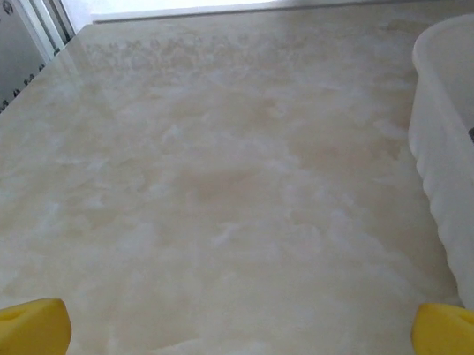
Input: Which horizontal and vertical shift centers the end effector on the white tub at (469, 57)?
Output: 13.6 cm to the right and 5.4 cm up
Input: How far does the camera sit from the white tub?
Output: roughly 20.4 cm
